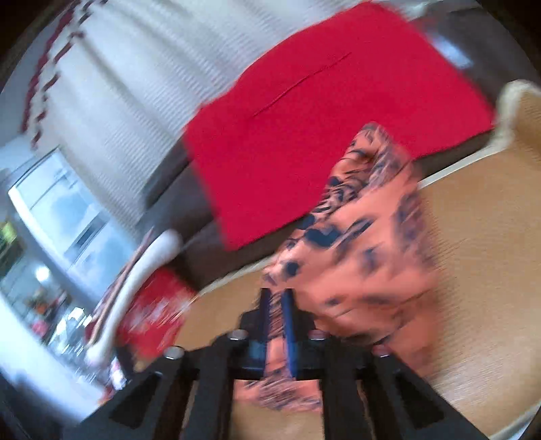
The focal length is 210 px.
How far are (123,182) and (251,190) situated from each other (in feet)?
3.363

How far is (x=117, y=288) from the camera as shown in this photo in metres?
0.503

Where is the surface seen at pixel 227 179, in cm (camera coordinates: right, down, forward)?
(-14.0, -17.3, 60.4)

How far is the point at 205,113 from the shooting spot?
1.988 ft

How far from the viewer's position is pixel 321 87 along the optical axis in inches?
16.39

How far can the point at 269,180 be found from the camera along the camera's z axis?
53.8 centimetres

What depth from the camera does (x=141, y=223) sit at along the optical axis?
1075 mm

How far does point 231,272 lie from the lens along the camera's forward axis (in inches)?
26.20

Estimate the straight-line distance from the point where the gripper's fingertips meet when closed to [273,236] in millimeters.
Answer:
441

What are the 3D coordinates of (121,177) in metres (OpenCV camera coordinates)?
(-0.955, -0.372, 1.016)

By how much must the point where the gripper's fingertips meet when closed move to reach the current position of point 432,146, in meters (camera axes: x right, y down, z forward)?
(0.354, -0.236, 0.201)

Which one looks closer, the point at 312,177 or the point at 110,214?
the point at 312,177

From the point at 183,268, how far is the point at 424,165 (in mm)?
850

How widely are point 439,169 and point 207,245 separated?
2.322 ft

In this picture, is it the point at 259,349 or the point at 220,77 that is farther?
the point at 220,77

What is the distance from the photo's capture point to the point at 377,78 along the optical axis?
0.346 meters

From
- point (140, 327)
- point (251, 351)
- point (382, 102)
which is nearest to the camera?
point (251, 351)

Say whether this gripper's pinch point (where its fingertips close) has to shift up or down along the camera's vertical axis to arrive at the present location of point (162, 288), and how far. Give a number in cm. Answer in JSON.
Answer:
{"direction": "down", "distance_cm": 15.0}

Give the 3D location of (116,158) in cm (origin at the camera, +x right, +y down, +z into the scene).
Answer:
(-95.2, -47.2, 93.5)

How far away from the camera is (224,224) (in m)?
0.634

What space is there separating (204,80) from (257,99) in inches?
16.96

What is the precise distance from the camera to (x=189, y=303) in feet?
2.338

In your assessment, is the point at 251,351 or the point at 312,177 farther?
the point at 312,177

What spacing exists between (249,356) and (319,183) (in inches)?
17.87

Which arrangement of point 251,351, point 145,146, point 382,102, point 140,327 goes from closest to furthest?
point 251,351 < point 382,102 < point 140,327 < point 145,146

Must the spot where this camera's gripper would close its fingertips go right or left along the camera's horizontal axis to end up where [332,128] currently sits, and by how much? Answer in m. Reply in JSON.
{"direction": "right", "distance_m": 0.139}

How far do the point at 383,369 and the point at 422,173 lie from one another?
45.6cm
